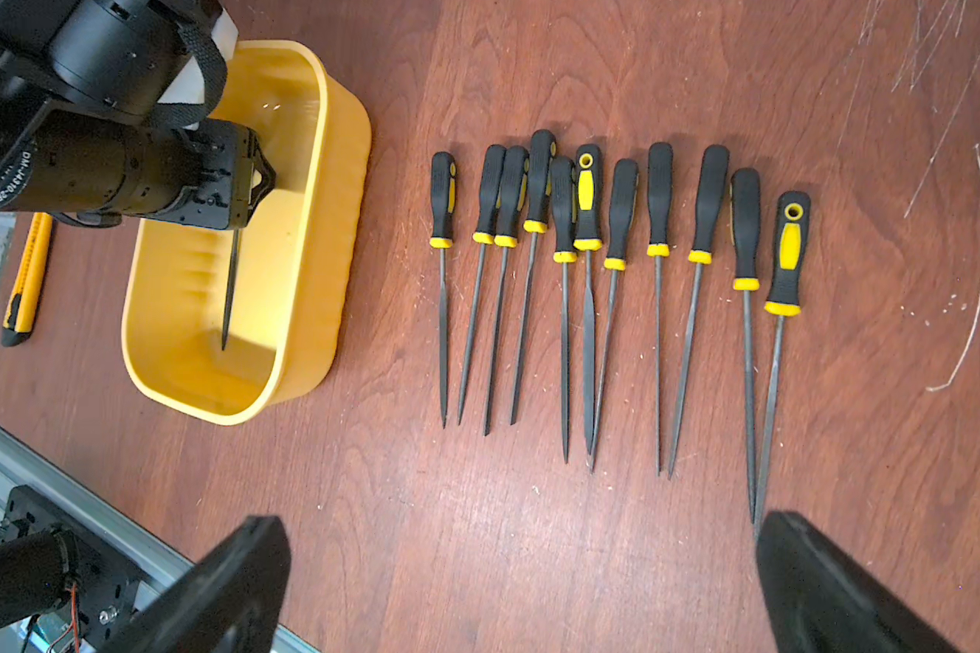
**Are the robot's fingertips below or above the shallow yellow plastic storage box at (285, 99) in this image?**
below

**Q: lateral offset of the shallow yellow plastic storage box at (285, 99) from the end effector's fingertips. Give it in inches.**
7.9 in left

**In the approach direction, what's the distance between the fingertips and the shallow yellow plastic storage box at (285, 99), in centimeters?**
about 35.8 cm

